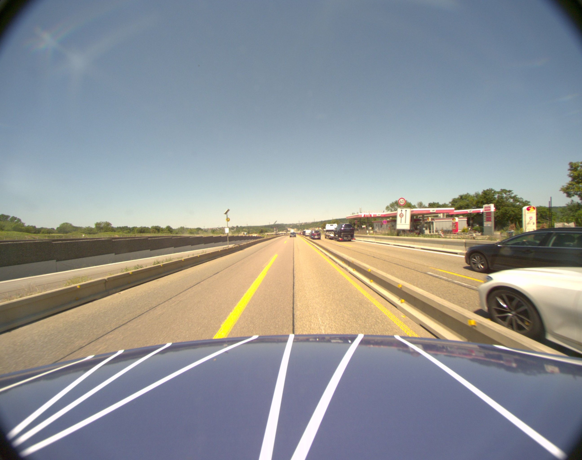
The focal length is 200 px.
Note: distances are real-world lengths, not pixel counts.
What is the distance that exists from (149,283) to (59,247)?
40.5m

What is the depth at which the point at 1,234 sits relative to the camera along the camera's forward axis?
63.8 m

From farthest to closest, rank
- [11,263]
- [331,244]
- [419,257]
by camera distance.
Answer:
[11,263] → [331,244] → [419,257]

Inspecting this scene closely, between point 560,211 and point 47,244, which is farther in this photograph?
point 560,211

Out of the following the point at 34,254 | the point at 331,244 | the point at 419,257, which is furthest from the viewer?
the point at 34,254

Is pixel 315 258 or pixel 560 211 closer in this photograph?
pixel 315 258

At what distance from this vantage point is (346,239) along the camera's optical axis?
25581 millimetres

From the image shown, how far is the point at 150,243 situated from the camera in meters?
52.2

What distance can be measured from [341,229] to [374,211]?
27.4 m

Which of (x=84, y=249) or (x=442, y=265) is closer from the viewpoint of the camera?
(x=442, y=265)

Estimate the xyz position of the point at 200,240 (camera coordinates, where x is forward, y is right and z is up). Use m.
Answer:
(78.58, -35.28, -3.24)

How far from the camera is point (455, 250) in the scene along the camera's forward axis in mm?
11392

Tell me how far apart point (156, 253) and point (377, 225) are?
69.6 metres

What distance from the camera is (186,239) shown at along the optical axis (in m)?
69.2

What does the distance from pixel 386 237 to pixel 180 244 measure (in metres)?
64.0

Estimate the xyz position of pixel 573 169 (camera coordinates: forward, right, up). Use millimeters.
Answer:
(21462, 29585, 6630)

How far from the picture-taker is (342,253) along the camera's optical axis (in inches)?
555

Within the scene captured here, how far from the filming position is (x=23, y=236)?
67.7m

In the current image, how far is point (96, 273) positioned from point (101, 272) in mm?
421

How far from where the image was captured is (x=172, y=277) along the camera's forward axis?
8.61 meters

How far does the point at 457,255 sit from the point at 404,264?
4546 mm

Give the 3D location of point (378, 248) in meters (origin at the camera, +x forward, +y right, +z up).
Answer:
(17.26, 7.24, -1.33)

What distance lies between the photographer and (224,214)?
17.2 m
